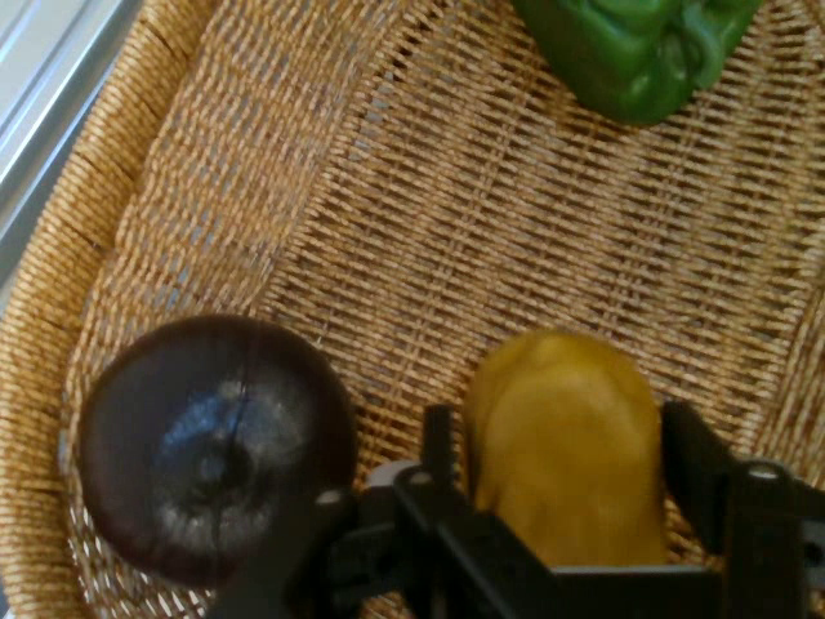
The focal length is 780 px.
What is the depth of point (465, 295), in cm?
26.6
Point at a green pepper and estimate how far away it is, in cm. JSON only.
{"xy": [633, 45], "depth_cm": 22.9}
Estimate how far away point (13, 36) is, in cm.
36.6
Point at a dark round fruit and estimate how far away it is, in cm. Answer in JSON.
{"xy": [213, 445], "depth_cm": 21.1}
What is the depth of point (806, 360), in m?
0.24
